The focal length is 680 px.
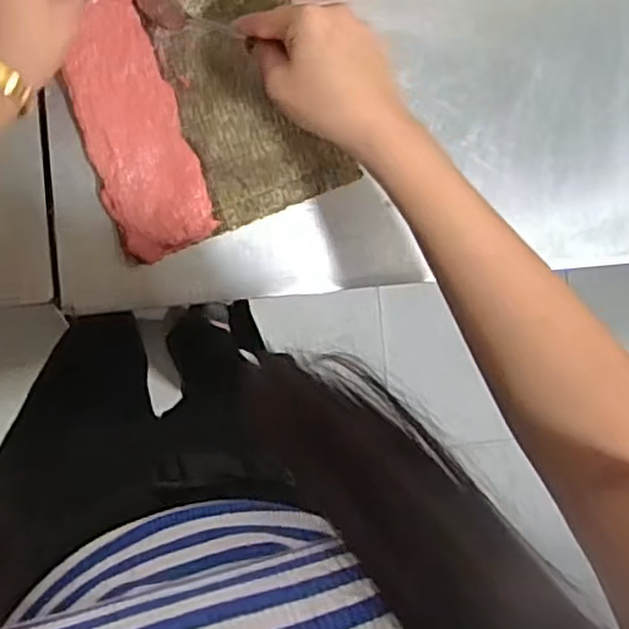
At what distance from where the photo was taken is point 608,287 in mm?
1409

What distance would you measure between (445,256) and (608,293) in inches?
44.99

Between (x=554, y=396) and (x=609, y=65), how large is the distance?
12.51 inches

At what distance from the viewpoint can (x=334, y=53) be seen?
0.363 meters

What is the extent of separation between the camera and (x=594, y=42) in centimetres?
53.6

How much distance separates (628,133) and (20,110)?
45.9 centimetres

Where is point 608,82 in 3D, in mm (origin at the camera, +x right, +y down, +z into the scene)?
(227, -186, 543)

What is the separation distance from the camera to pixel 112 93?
0.438 meters

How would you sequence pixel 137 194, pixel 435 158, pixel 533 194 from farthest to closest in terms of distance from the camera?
pixel 533 194
pixel 137 194
pixel 435 158

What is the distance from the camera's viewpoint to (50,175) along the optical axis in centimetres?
44.6

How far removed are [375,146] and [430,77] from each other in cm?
17.3

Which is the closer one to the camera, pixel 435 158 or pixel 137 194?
pixel 435 158

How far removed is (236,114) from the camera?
1.545 feet

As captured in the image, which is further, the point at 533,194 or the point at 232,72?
the point at 533,194

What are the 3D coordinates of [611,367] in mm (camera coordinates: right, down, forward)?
(140, 19, 364)

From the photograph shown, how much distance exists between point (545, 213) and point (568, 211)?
0.021 metres

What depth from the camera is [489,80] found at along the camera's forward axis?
51.6 cm

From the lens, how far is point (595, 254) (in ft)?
1.826

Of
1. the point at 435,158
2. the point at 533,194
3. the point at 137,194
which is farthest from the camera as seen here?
the point at 533,194

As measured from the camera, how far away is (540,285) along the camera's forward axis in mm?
371

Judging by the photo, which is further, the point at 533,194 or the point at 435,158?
the point at 533,194

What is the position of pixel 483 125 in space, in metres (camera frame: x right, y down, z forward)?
(0.126, -0.148, 0.522)

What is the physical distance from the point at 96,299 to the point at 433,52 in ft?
1.019
